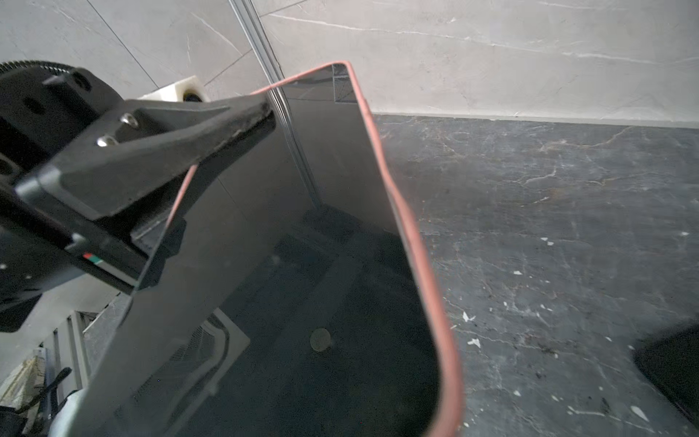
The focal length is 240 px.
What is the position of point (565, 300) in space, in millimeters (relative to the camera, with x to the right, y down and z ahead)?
(228, 76, 243)

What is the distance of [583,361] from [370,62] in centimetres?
54.6

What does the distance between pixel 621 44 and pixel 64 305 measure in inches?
39.99

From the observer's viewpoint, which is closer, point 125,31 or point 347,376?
point 347,376

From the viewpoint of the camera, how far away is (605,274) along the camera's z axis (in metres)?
0.24

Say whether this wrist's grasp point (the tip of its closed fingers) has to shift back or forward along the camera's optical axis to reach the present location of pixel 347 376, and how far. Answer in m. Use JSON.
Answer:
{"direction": "back", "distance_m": 0.033}

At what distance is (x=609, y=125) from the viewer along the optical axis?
1.112ft

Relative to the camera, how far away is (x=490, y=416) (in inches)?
8.41

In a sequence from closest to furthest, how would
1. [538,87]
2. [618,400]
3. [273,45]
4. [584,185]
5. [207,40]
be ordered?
[618,400] → [584,185] → [538,87] → [207,40] → [273,45]

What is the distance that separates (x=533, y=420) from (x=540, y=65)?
42.5cm

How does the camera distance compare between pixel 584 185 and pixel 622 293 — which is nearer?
pixel 622 293

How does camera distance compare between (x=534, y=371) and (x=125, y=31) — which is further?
(x=125, y=31)

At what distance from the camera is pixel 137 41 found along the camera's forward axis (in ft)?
1.64

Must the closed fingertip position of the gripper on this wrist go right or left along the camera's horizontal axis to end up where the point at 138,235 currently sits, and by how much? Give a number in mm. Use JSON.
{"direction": "left", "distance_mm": 79}

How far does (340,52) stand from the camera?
54.9 cm

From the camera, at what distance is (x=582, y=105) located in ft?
1.20

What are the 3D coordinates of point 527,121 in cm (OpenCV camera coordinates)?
(30.9, -14.7, 39.5)

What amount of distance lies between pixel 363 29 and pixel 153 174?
532 millimetres

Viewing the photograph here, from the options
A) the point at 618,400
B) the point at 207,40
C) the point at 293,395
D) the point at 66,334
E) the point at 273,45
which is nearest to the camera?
the point at 293,395

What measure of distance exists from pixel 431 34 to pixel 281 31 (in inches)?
14.94

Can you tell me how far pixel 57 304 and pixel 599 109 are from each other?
1020mm

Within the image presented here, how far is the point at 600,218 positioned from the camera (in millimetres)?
275

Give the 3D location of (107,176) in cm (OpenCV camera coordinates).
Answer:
(-7.5, -1.3, 8.0)

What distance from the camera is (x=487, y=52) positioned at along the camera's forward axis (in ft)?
1.28

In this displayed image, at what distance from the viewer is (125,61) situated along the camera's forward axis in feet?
1.62

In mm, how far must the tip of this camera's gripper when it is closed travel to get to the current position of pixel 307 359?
33

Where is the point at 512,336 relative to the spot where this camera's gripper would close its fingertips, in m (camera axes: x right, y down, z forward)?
(0.173, 0.057, 0.145)
